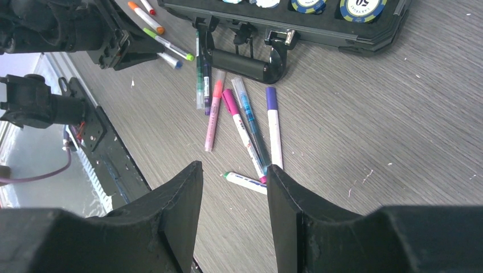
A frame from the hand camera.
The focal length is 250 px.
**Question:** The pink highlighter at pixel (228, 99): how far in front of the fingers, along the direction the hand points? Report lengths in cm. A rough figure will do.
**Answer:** About 18 centimeters

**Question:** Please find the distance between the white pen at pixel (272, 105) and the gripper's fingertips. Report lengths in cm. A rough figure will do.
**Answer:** About 18 centimeters

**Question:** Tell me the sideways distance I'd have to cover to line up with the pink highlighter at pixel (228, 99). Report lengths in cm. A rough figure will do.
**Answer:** Left by 1 centimeter

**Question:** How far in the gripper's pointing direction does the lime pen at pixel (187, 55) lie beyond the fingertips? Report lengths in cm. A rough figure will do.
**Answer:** About 28 centimeters

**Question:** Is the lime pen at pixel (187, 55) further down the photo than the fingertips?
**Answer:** No

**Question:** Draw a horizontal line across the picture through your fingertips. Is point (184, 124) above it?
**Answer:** Yes

